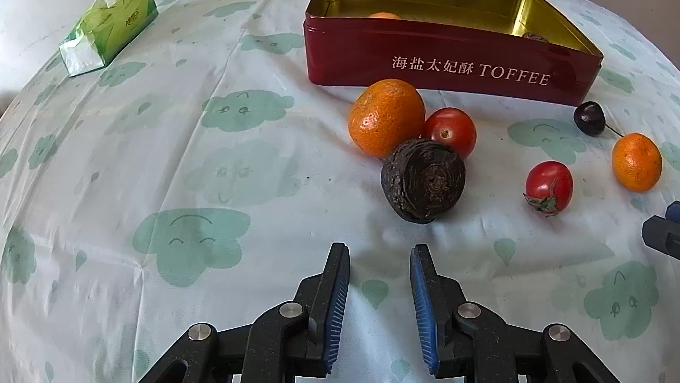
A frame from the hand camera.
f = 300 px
Operator: For the dark wrinkled fruit near (423, 179) to end up at the cherry, does it shift right or left?
Robot: Right.
Operator: Someone wants to drag the cherry to the tomato near (448, 133). Do they drag it right or left in the picture?
Robot: Left.
Operator: quick depth q: does the red toffee tin near (450, 68) need to go farther from the cam or closer to the cam to get to the dark wrinkled fruit near (423, 179)?
Robot: Closer.
Operator: Is the dark wrinkled fruit near (423, 179) too wide for gripper fingers that max out at 2cm?
Robot: Yes.
Operator: In screen terms, is the tomato near (448, 133) up or down from the red toffee tin near (450, 68)?
Robot: Down.
